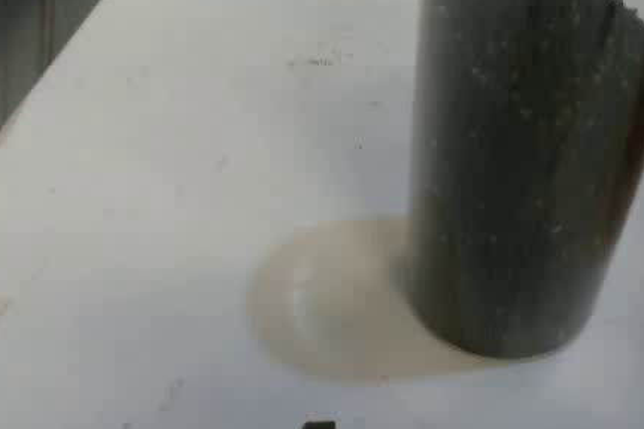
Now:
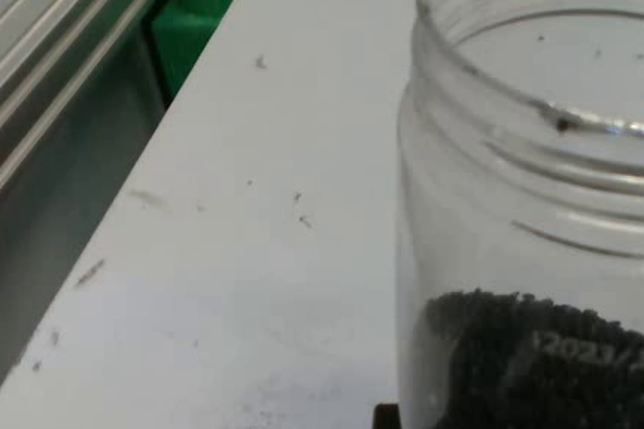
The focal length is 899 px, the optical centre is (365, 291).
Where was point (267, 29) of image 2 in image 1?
out of view
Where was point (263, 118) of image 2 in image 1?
out of view
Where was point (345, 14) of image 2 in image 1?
out of view
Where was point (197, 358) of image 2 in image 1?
[279, 0]
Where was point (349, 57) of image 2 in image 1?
out of view
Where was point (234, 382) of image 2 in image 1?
[311, 24]
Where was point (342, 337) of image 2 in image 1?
[411, 2]
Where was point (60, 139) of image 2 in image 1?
out of view
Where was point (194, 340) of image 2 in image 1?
out of view
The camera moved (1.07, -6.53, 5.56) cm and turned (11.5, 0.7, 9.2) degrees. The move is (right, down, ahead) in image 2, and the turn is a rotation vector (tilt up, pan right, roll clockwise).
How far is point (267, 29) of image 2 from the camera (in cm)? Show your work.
Match in image 1: out of view, so can't triangulate
Estimated depth ≈ 55.3 cm
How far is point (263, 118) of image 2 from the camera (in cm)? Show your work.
Match in image 1: out of view, so can't triangulate
Estimated depth ≈ 48.1 cm
